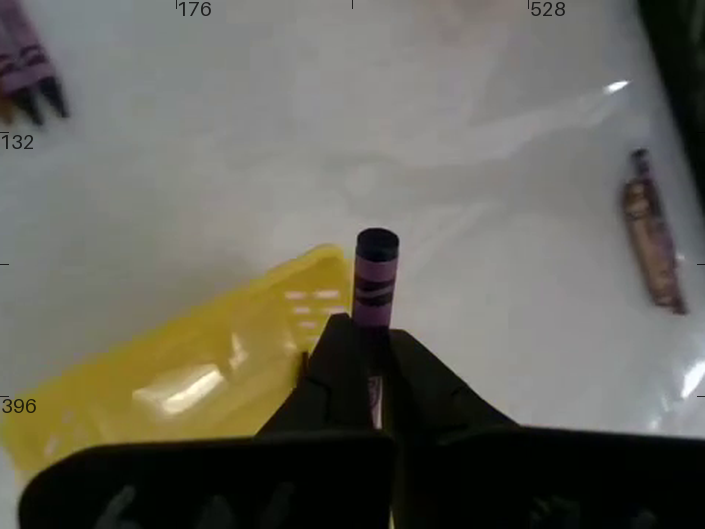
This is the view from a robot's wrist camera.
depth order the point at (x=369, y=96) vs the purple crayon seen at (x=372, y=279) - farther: point at (x=369, y=96)
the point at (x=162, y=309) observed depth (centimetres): 19.8
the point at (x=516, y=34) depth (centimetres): 32.4
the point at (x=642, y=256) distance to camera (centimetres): 38.2
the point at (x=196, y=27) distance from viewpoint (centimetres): 21.1
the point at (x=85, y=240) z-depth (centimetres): 18.3
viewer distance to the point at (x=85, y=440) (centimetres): 17.9
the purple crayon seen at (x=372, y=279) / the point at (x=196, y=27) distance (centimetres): 16.9
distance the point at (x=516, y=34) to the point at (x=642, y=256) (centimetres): 19.7
